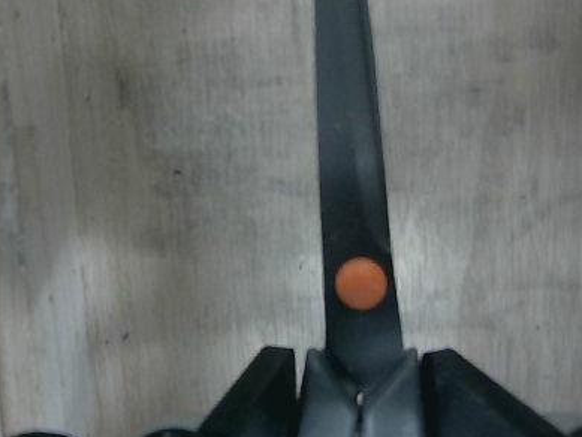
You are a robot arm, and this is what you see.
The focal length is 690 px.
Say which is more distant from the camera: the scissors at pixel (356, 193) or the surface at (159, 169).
The surface at (159, 169).
